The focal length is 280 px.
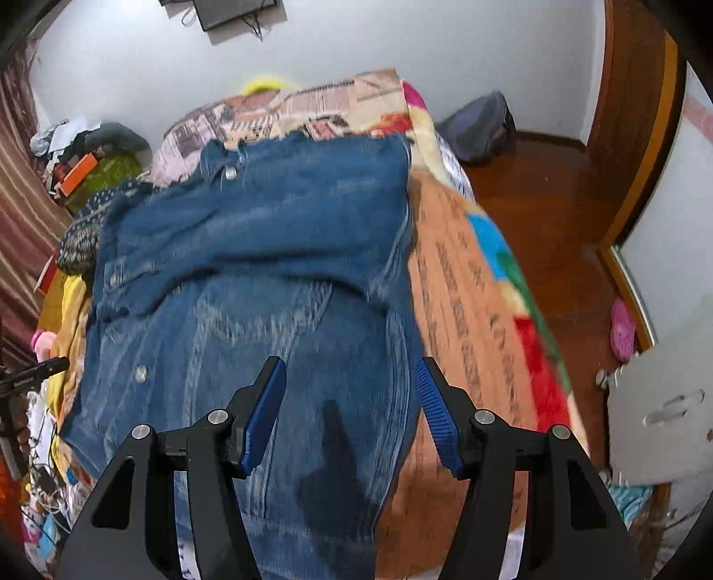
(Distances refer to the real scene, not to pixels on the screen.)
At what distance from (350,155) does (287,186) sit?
0.08 meters

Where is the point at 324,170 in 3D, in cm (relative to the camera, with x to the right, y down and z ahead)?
(-2.7, -14.6, 29.7)

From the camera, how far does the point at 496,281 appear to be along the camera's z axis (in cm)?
22.8

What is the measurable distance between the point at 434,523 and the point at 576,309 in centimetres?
100.2

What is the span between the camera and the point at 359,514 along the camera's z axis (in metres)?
0.12

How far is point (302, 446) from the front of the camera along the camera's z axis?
13.8 cm

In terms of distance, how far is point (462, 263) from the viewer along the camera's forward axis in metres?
0.24

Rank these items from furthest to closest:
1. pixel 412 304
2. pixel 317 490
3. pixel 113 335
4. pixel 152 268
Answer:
pixel 152 268
pixel 113 335
pixel 412 304
pixel 317 490

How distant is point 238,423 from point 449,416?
62mm

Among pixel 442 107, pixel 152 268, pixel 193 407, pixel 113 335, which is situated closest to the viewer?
pixel 193 407

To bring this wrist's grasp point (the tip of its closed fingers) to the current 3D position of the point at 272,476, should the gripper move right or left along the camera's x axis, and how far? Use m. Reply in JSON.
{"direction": "left", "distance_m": 0.044}

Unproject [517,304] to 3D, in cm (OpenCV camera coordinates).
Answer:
(14.9, 0.8, 21.0)

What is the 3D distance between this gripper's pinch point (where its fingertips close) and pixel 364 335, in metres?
0.06

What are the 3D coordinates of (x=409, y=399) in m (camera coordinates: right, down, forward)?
(0.037, 0.063, 0.156)

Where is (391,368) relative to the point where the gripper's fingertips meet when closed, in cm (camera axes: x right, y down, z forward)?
(2.7, 1.0, 4.1)

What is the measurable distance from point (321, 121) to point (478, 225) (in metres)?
0.50

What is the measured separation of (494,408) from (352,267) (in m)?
0.15

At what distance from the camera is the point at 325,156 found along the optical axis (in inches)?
12.25

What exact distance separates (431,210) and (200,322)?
0.26m

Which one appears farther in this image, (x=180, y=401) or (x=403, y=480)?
(x=180, y=401)

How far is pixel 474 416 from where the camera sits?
0.07 m

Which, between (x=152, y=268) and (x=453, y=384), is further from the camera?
(x=152, y=268)

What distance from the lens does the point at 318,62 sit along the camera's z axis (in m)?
1.03

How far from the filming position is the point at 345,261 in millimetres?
218

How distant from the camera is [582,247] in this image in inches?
34.18

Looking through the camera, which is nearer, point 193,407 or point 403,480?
point 403,480

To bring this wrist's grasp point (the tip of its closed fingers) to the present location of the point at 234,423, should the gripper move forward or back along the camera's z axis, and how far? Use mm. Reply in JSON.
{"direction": "back", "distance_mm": 60}
